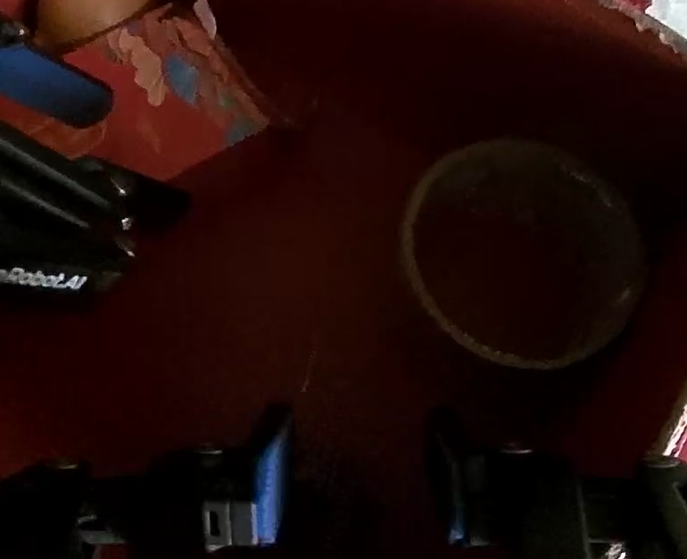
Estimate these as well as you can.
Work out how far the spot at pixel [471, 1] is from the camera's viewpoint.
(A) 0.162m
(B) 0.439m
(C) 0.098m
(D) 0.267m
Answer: (A)
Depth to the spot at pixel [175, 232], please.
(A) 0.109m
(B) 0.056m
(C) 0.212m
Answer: (C)
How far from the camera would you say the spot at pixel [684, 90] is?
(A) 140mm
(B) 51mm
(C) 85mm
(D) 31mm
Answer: (A)
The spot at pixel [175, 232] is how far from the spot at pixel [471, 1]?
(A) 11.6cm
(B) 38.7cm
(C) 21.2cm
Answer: (A)
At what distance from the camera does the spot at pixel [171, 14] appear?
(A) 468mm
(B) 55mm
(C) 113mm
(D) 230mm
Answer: (D)
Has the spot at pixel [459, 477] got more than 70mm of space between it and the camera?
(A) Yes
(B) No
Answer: (A)
